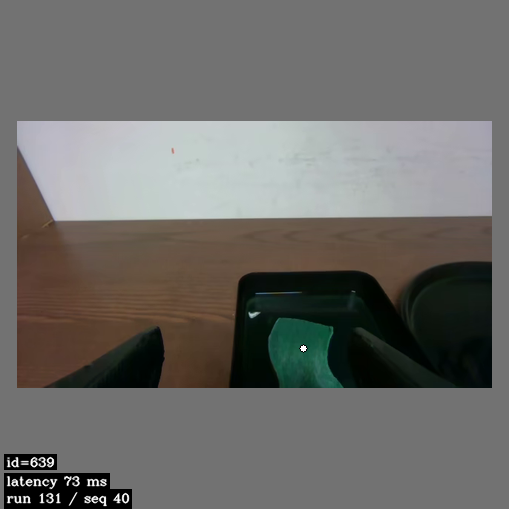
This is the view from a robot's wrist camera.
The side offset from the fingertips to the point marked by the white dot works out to 5cm right.
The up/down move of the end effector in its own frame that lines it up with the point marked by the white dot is 12cm down.
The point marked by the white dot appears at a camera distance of 25cm.
